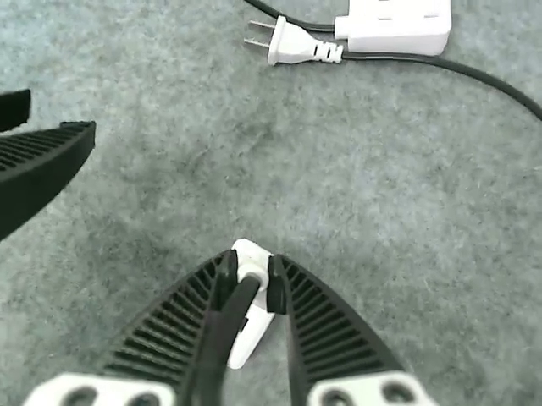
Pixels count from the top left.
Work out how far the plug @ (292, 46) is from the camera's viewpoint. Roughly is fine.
The camera sees the plug @ (292, 46) at a depth of 216 millimetres.
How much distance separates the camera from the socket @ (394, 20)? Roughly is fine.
Measured from the camera, the socket @ (394, 20) is 206 millimetres away.
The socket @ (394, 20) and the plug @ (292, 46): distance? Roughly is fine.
The socket @ (394, 20) and the plug @ (292, 46) are 55 millimetres apart.
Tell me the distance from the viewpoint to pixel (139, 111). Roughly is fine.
Pixel (139, 111) lies at roughly 223 millimetres from the camera.
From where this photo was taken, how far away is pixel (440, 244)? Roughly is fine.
From where the picture was taken, pixel (440, 244) is about 185 millimetres away.
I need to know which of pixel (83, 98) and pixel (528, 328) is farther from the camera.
As for pixel (83, 98) and pixel (528, 328), the farther away is pixel (83, 98).
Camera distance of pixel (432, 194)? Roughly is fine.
Pixel (432, 194) appears at a camera distance of 191 millimetres.
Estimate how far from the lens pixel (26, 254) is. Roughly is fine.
The z-distance from the camera to pixel (26, 254) is 197 millimetres.
